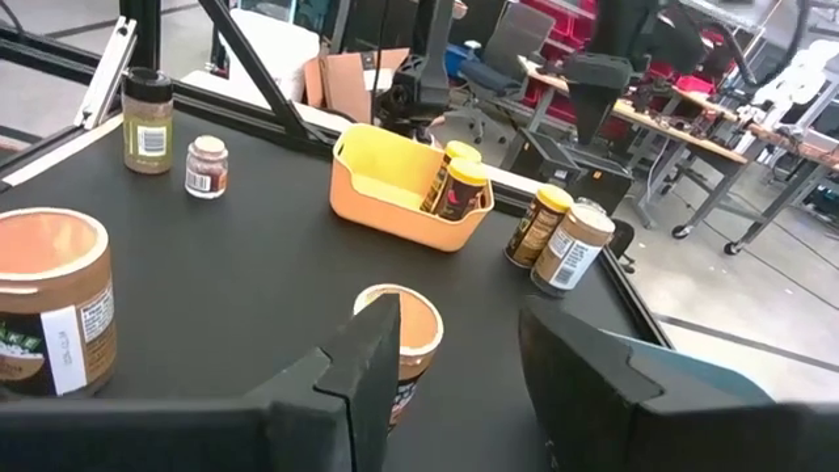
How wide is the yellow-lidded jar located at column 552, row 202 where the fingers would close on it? About 4.2 centimetres
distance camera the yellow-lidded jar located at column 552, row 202 About 53.6 centimetres
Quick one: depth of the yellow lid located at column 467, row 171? About 50.8 centimetres
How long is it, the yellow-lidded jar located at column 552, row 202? About 11.6 centimetres
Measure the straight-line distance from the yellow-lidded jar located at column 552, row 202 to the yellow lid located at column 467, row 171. About 12.0 centimetres
